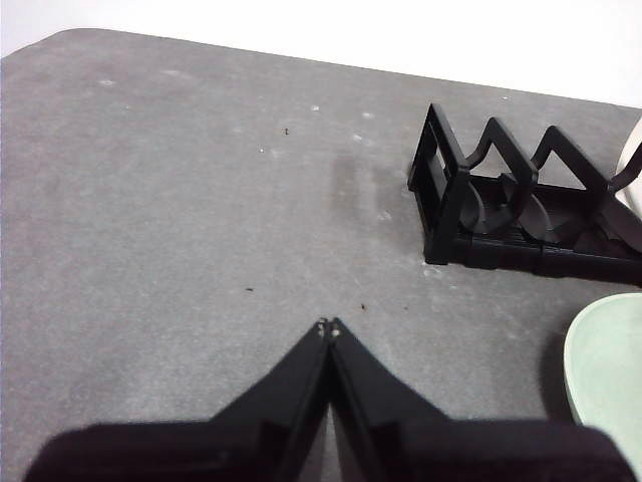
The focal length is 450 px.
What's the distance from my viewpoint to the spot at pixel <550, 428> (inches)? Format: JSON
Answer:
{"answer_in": 2.2}
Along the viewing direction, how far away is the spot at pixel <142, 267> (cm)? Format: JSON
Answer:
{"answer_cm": 28.6}
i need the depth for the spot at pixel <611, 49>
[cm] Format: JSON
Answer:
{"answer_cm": 68.4}
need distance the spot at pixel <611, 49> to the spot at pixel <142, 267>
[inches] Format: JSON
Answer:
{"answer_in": 29.0}
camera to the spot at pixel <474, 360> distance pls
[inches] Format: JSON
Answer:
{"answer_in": 10.4}
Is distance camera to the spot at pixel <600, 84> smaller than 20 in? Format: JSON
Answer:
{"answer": false}
